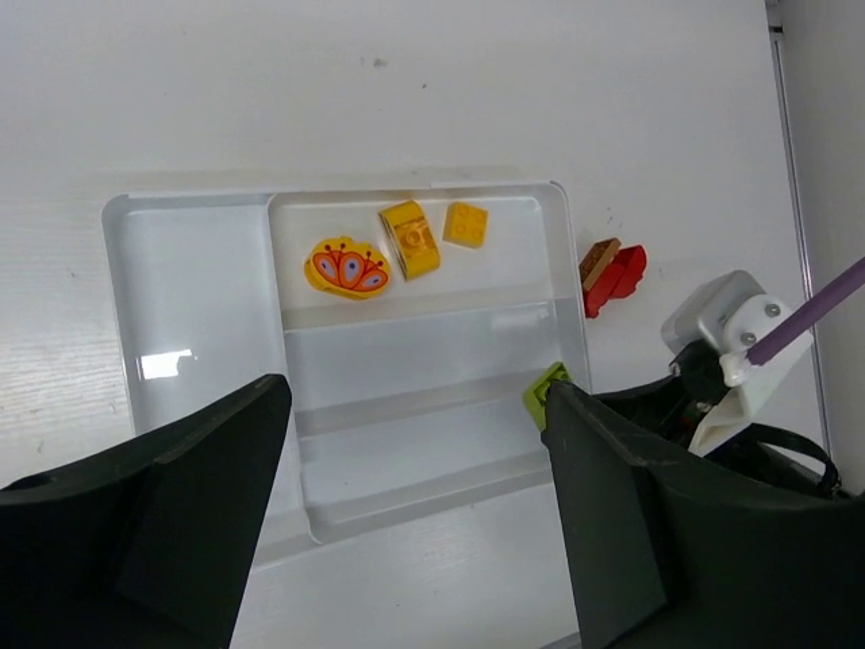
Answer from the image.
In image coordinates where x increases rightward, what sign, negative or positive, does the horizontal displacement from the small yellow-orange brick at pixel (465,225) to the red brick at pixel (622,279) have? positive
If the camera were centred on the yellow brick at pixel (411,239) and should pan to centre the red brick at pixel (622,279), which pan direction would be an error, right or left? left
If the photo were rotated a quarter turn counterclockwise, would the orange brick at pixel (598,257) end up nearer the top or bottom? top
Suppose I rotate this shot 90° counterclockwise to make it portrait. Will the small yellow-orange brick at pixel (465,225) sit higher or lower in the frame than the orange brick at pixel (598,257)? lower
